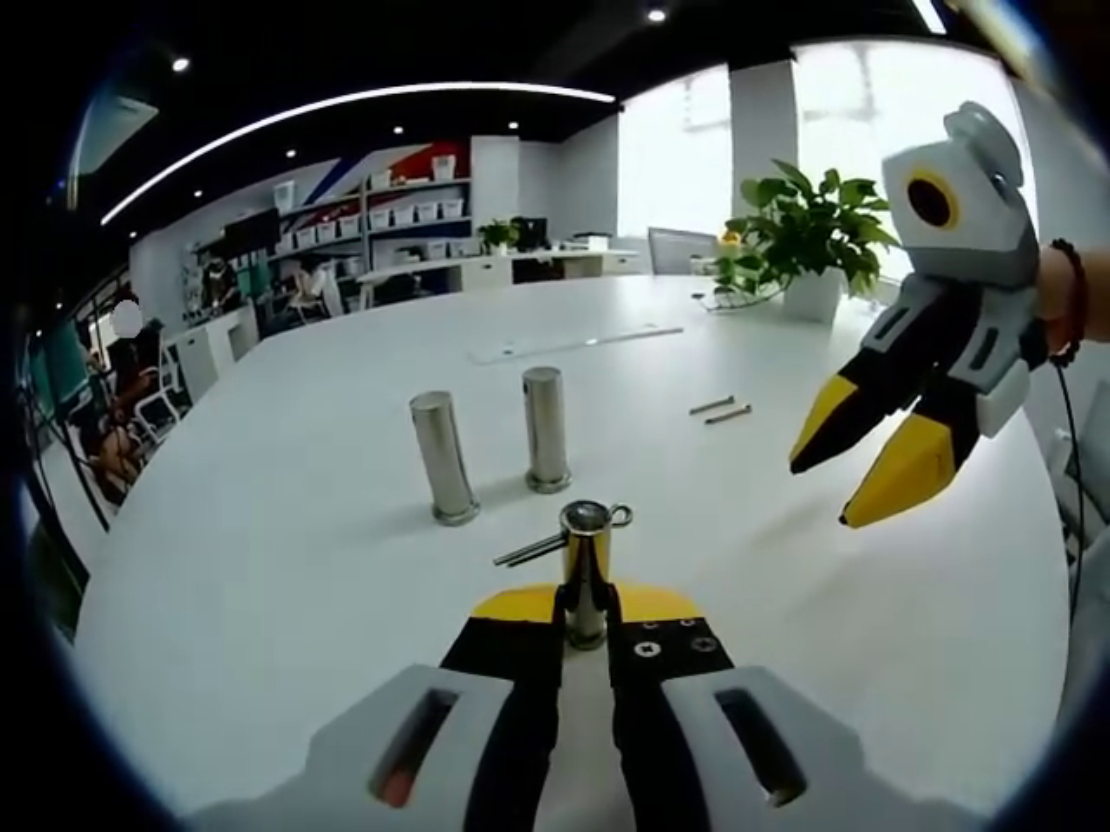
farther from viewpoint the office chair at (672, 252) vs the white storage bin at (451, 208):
the white storage bin
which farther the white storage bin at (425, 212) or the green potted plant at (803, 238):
the white storage bin
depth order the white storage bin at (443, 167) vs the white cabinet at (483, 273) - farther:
the white storage bin
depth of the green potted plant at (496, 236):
118.7 in
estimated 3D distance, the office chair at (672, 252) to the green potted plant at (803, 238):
41.6 in
